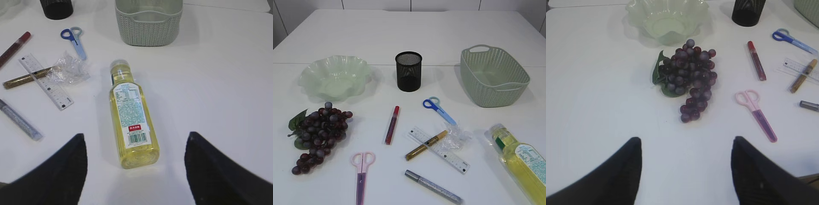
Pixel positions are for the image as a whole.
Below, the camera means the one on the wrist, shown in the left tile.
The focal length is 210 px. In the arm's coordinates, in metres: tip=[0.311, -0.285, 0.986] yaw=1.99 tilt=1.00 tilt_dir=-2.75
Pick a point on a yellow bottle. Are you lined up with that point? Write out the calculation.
Yellow bottle: at (130, 115)
Going straight down, the gripper lands at: (127, 194)
Offset right in the picture ≈ 0.004 m
Offset up in the picture ≈ 0.099 m
Picture right, in the arm's axes = (cos(yaw), sin(yaw)) = (cos(1.99), sin(1.99)) = (-0.407, 0.913)
Picture up, in the arm's axes = (-sin(yaw), cos(yaw)) = (-0.913, -0.407)
Move = offset right × picture right + offset up × picture up = 0.004 × (-0.407, 0.913) + 0.099 × (-0.913, -0.407) = (-0.092, -0.037) m
New position = tip + move = (0.311, -0.285) + (-0.092, -0.037) = (0.219, -0.322) m
Distance to move = √((-0.092)² + (-0.037)²) = 0.099 m
Lined up (within 0.02 m)? 0.099 ≥ 0.02, so no
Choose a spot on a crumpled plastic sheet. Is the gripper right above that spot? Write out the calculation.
Crumpled plastic sheet: at (69, 69)
Going straight down, the gripper lands at: (127, 194)
Offset right in the picture ≈ -0.125 m
Offset up in the picture ≈ 0.248 m
Picture right, in the arm's axes = (cos(yaw), sin(yaw)) = (cos(1.99), sin(1.99)) = (-0.407, 0.913)
Picture up, in the arm's axes = (-sin(yaw), cos(yaw)) = (-0.913, -0.407)
Move = offset right × picture right + offset up × picture up = -0.125 × (-0.407, 0.913) + 0.248 × (-0.913, -0.407) = (-0.176, -0.215) m
New position = tip + move = (0.311, -0.285) + (-0.176, -0.215) = (0.135, -0.500) m
Distance to move = √((-0.176)² + (-0.215)²) = 0.278 m
Lined up (within 0.02 m)? 0.278 ≥ 0.02, so no
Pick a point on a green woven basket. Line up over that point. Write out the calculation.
Green woven basket: at (149, 21)
Going straight down, the gripper lands at: (127, 194)
Offset right in the picture ≈ 0.045 m
Offset up in the picture ≈ 0.324 m
Picture right, in the arm's axes = (cos(yaw), sin(yaw)) = (cos(1.99), sin(1.99)) = (-0.407, 0.913)
Picture up, in the arm's axes = (-sin(yaw), cos(yaw)) = (-0.913, -0.407)
Move = offset right × picture right + offset up × picture up = 0.045 × (-0.407, 0.913) + 0.324 × (-0.913, -0.407) = (-0.314, -0.091) m
New position = tip + move = (0.311, -0.285) + (-0.314, -0.091) = (-0.003, -0.376) m
Distance to move = √((-0.314)² + (-0.091)²) = 0.327 m
Lined up before moving (within 0.02 m)? 0.327 ≥ 0.02, so no
